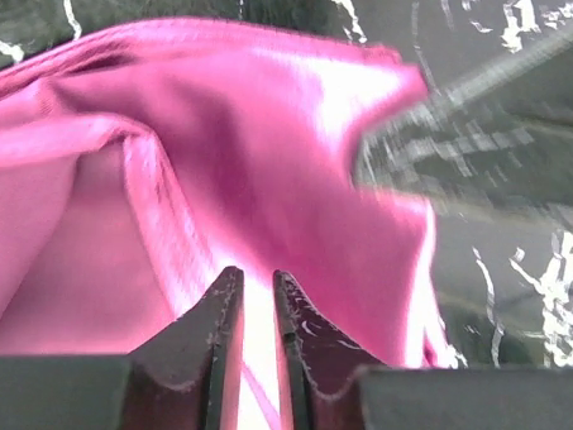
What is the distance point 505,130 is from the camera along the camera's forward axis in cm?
11.0

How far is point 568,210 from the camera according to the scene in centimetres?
10.7

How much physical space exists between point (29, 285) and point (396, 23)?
170mm

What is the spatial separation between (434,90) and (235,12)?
3.98 inches

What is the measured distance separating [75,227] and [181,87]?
0.147 feet

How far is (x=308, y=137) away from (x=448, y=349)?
18.6 cm

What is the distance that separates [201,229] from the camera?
142 millimetres

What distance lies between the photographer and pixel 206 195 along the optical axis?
0.456 ft

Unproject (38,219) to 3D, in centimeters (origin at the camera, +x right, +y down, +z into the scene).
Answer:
(-6.0, 0.1, 11.7)

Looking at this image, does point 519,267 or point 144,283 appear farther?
point 519,267

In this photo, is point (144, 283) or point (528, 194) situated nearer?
point (528, 194)

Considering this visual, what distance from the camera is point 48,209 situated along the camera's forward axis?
0.118 meters

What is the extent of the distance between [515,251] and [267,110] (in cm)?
21.5

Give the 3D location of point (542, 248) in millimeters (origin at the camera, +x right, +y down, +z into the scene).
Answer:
(155, 20, 305)

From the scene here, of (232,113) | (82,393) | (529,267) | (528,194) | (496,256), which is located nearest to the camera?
(82,393)

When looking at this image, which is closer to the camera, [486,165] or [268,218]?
[486,165]

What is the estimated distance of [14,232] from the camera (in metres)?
0.114

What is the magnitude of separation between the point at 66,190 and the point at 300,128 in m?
0.061

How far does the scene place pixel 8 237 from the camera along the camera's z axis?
11.4 centimetres

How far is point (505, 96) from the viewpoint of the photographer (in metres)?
0.110

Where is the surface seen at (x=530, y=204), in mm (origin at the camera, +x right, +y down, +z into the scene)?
(53, -2, 109)

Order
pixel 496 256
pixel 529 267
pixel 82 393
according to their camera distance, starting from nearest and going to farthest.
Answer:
pixel 82 393
pixel 496 256
pixel 529 267

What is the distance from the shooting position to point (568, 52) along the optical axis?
0.352ft
